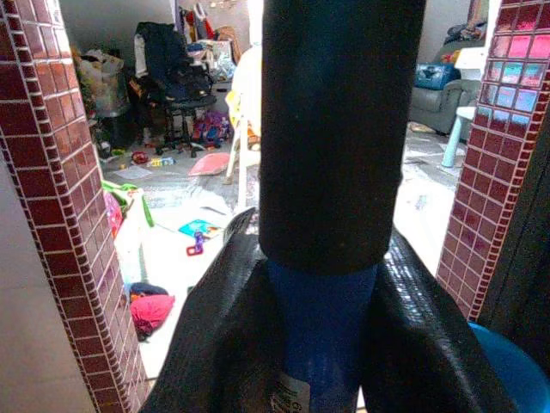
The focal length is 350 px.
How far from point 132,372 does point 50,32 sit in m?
0.770

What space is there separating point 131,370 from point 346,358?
956 mm

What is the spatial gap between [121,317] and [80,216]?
0.315 meters

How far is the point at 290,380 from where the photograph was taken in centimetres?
6.7

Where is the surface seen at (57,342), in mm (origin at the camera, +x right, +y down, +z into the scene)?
(-451, 289, 709)

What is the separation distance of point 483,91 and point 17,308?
112.5cm

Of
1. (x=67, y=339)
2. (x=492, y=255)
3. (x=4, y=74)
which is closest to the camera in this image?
(x=4, y=74)

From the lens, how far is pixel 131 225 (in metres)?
1.115

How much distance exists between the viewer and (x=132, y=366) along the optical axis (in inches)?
34.43

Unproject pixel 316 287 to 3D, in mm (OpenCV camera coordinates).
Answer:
(7, 15, 59)

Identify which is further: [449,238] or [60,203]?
[449,238]

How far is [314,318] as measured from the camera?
0.200ft

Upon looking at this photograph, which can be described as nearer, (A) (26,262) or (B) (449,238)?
(A) (26,262)

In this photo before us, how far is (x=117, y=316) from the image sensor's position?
79.1 cm

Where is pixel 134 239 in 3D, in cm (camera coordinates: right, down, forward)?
(-46.6, 12.5, 113.8)

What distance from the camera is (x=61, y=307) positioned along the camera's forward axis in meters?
0.664

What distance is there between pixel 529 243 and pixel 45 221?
3.375ft

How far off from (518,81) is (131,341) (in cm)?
109.8

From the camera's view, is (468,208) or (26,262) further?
(468,208)

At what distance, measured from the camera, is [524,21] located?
731 millimetres

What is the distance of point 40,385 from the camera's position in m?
0.755

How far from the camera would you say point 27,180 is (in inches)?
21.74

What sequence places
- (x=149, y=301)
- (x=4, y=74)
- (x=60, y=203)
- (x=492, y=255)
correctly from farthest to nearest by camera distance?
(x=149, y=301) → (x=492, y=255) → (x=60, y=203) → (x=4, y=74)
